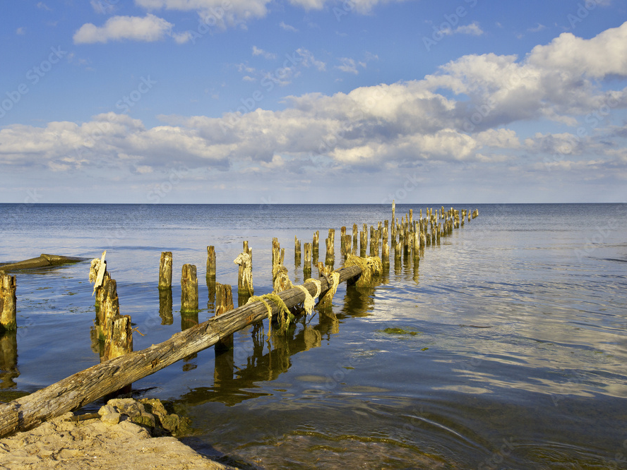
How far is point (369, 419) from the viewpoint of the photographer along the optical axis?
5757 millimetres

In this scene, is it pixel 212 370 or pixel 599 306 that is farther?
pixel 599 306

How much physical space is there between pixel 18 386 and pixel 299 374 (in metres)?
4.38

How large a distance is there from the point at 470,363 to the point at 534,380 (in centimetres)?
105

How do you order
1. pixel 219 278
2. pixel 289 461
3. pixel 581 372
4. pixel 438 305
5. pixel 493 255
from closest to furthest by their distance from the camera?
pixel 289 461, pixel 581 372, pixel 438 305, pixel 219 278, pixel 493 255

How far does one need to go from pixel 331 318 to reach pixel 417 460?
21.5 feet

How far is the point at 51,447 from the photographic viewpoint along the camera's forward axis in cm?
430

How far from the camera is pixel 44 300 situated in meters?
12.5

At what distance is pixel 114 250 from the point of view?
26.2 meters

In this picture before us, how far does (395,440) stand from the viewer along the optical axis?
5248mm

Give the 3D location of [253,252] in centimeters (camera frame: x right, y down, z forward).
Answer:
(-353, 103, 2588)

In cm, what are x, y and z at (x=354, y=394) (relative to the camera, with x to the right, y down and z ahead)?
(61, 237, 657)

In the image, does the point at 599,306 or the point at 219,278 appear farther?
the point at 219,278

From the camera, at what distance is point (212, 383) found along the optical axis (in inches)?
273

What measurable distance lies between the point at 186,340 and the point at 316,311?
18.8 feet

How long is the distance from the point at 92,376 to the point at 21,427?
0.89 meters

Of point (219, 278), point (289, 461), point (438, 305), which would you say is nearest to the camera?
point (289, 461)

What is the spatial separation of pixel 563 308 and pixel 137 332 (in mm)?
10977

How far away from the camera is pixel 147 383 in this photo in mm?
6816

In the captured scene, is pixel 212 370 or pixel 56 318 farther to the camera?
pixel 56 318

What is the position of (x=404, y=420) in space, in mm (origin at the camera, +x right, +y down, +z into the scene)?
(1186, 2414, 5771)

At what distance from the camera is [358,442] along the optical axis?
518 cm

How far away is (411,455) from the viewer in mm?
4920
